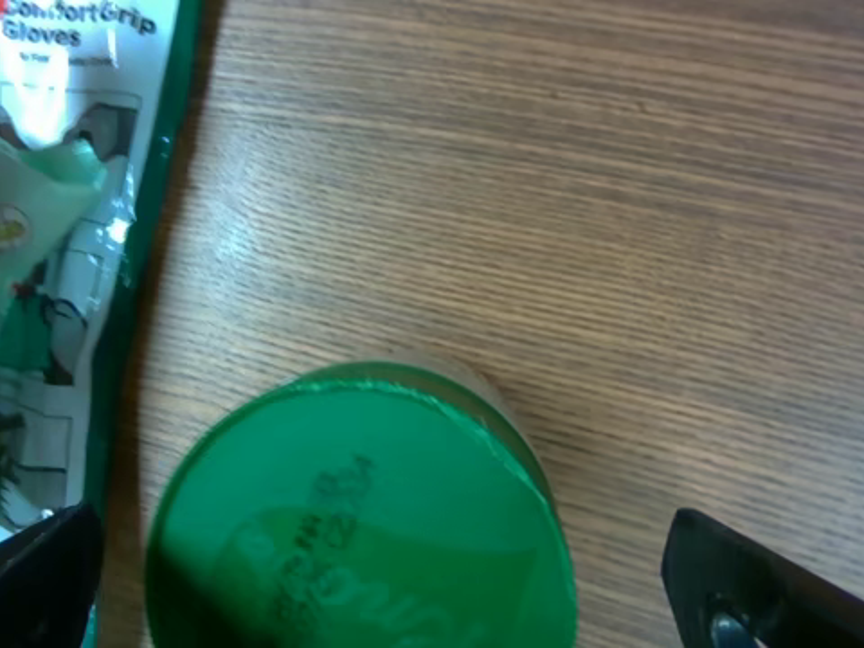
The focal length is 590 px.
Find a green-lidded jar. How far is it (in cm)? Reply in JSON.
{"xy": [359, 524], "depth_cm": 8.2}
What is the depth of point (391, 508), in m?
0.081
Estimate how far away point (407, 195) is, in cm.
16.8
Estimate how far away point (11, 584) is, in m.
0.072
